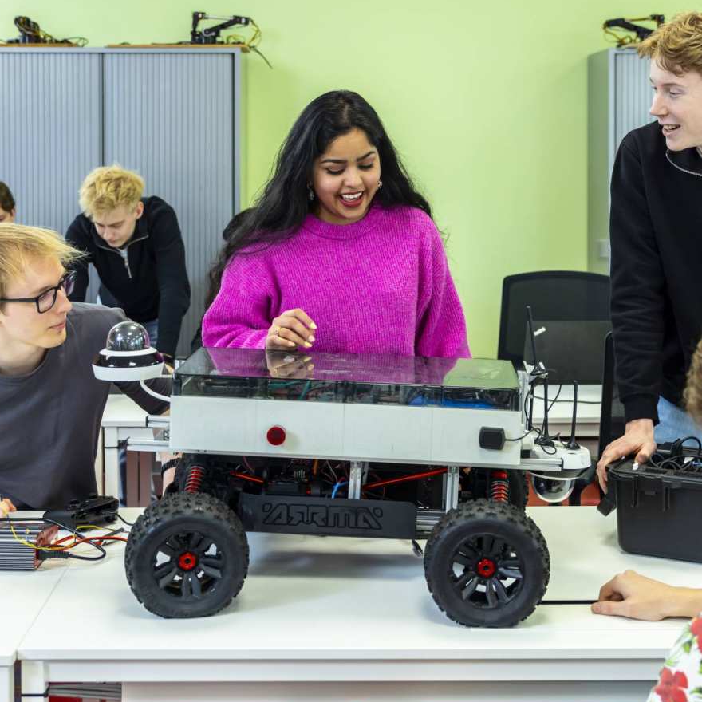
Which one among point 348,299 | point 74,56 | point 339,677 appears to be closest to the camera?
point 339,677

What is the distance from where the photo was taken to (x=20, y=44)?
4735 millimetres

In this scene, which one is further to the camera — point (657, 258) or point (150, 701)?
point (657, 258)

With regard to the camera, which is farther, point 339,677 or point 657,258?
point 657,258

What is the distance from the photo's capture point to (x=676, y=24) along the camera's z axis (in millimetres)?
1895

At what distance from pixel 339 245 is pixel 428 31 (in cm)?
329

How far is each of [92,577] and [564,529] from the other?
842mm

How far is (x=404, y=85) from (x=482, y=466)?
377 centimetres

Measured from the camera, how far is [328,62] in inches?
198

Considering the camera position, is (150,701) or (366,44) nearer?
(150,701)

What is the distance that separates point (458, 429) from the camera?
1568 millimetres

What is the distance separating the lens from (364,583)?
1.67m

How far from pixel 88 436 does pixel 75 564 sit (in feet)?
1.39

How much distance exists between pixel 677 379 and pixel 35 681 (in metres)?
1.31

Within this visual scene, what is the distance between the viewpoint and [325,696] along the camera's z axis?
1.46 meters

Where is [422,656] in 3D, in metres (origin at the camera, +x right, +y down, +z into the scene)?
(0.09, 0.40, 1.43)

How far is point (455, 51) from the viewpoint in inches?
199

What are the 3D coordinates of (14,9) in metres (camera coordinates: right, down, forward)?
(-1.57, -1.59, 5.03)

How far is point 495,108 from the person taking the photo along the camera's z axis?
5.11m

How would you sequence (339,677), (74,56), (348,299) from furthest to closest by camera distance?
(74,56), (348,299), (339,677)

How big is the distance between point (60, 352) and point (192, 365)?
0.56m

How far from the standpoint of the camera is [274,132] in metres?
5.09

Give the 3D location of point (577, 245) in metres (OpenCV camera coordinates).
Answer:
(1.10, -0.51, 5.19)
